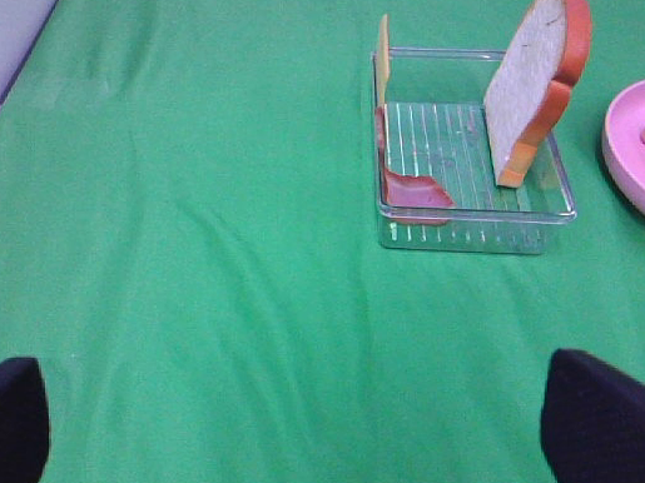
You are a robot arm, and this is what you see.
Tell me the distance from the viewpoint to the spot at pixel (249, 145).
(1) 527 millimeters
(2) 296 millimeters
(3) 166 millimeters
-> 1
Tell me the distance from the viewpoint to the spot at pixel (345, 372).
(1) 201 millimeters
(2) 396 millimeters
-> 2
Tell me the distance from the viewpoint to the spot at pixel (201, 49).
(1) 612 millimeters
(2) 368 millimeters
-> 1
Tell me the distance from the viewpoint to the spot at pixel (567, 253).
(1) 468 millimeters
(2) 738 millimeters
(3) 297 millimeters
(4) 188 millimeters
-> 1
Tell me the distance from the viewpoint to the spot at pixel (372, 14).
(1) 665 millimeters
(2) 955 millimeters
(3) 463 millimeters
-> 1
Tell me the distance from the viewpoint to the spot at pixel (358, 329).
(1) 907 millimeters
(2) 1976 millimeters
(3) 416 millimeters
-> 3
